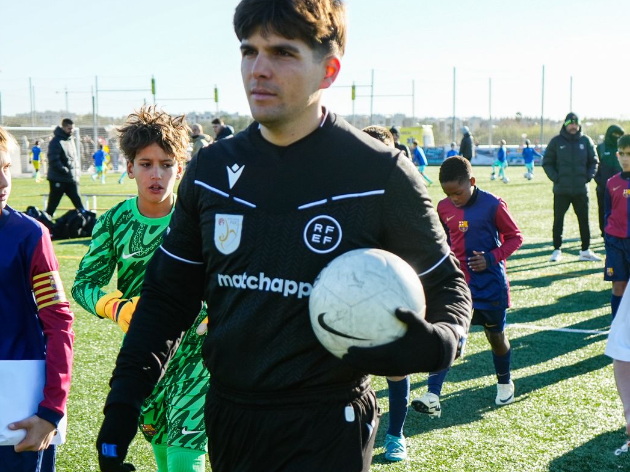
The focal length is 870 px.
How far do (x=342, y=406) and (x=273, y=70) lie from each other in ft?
3.03

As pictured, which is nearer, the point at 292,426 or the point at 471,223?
the point at 292,426

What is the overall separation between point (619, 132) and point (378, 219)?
498 inches

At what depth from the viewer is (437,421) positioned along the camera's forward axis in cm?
621

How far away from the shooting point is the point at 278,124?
2396 mm

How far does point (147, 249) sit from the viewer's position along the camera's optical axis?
13.4 feet

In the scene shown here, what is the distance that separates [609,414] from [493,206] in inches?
69.3

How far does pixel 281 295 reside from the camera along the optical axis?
232 cm

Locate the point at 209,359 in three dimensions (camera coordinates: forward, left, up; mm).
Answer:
(2466, 298, -351)

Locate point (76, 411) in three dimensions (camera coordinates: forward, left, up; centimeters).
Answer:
(635, 172, -128)

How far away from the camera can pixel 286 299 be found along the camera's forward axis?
232 centimetres

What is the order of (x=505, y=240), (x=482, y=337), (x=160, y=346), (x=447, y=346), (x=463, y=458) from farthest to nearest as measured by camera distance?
(x=482, y=337), (x=505, y=240), (x=463, y=458), (x=160, y=346), (x=447, y=346)

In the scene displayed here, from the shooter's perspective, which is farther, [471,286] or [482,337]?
[482,337]

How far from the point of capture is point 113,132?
4.66 m

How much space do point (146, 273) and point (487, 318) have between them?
4.07 metres

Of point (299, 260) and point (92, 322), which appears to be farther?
point (92, 322)

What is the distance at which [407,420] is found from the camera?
20.6 ft

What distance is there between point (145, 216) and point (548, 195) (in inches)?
991

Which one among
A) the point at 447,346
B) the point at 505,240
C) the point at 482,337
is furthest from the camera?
the point at 482,337

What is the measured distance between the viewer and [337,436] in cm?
234

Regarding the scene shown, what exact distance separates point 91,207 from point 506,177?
846 inches

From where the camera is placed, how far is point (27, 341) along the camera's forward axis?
3.21 metres

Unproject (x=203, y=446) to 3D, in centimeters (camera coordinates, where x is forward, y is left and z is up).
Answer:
(372, 48, -90)
